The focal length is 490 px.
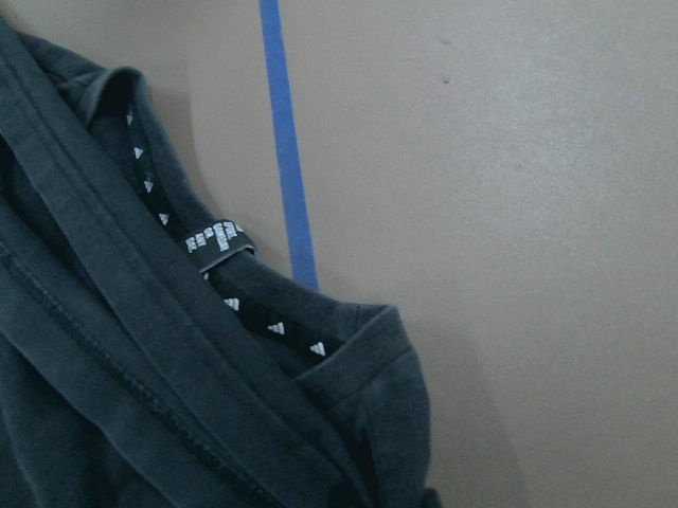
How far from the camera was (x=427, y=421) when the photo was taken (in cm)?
16.1

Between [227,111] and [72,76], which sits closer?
[227,111]

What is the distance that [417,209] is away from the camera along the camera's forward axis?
0.195m

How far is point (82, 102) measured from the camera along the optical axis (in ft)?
0.798

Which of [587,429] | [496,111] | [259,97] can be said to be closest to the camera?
[587,429]

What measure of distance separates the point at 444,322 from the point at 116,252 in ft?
0.423

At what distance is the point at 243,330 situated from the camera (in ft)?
0.582

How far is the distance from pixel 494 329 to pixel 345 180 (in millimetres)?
85

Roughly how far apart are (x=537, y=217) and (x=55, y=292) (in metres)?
0.191

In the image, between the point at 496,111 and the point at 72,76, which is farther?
the point at 72,76

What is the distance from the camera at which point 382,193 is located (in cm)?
20.1

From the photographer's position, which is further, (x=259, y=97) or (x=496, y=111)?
(x=259, y=97)

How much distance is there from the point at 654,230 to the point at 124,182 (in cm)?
21.1

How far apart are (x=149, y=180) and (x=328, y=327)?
114mm

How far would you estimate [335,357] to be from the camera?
6.77 inches

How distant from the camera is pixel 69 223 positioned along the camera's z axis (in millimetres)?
208

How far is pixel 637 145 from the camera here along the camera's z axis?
0.603 feet

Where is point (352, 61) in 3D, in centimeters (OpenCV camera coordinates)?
(0.6, -8.9, 22.8)

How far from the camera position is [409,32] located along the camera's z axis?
0.226 meters

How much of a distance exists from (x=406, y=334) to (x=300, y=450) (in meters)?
0.052

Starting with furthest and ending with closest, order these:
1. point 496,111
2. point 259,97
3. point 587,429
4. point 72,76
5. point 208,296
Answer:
point 72,76 → point 259,97 → point 496,111 → point 208,296 → point 587,429

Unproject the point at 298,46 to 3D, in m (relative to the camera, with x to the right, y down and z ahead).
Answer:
(-0.020, -0.101, 0.238)

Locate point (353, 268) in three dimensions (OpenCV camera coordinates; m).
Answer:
(0.005, 0.006, 0.193)
